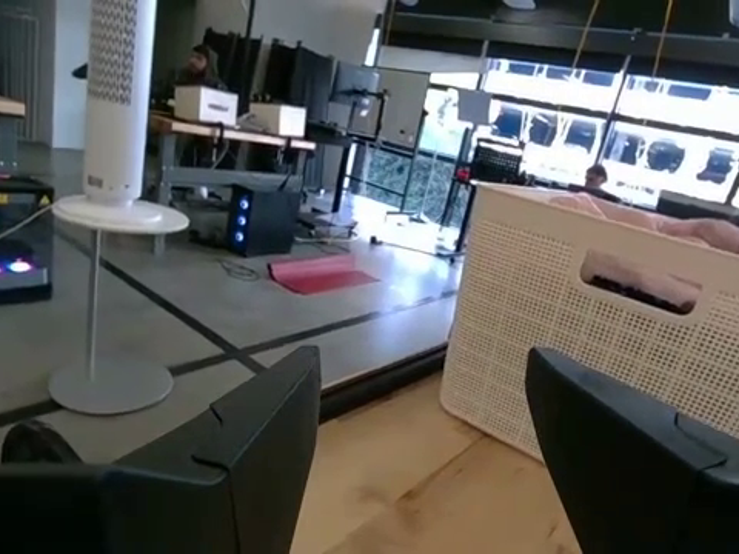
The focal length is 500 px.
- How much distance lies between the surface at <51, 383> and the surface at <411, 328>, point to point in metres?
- Approx. 1.7 metres
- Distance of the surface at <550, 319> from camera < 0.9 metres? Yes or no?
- Yes
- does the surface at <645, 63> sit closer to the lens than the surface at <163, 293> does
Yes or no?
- No
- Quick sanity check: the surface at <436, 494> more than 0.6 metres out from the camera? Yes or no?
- No
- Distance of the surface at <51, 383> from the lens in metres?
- Approx. 1.7 metres
